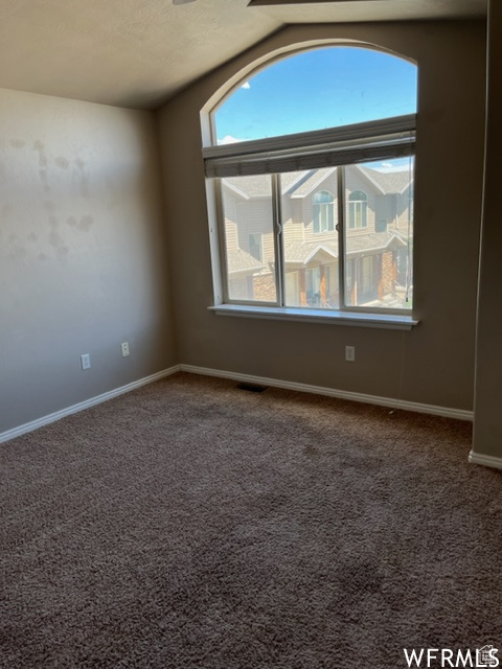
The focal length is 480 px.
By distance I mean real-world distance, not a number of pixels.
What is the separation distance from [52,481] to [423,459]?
209cm

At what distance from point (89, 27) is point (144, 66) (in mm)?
635

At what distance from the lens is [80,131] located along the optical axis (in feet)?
11.7

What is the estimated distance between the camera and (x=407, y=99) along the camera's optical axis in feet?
10.2

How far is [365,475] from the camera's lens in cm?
261

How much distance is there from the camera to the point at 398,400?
343 cm

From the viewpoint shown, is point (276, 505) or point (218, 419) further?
point (218, 419)

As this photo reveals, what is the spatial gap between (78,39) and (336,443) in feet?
9.31

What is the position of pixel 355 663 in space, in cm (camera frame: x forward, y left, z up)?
(152, -33, -103)

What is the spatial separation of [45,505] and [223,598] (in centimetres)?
118

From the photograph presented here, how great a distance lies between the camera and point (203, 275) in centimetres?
423

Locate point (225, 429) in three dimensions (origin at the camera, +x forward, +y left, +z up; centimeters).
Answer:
(326, 17, -64)

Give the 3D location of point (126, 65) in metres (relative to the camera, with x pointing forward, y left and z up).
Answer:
(3.23, 0.84, 1.80)

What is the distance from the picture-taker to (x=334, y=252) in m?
3.62

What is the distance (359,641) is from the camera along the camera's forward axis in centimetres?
159

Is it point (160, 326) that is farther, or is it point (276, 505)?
point (160, 326)

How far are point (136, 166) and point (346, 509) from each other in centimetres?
314

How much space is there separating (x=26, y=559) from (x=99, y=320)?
6.84ft

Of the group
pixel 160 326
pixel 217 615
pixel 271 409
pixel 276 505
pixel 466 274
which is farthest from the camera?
pixel 160 326

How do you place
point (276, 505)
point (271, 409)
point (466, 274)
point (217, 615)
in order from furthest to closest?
point (271, 409)
point (466, 274)
point (276, 505)
point (217, 615)

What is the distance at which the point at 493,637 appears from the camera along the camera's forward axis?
5.19ft

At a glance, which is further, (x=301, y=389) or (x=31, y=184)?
(x=301, y=389)

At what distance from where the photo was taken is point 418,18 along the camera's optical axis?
284cm
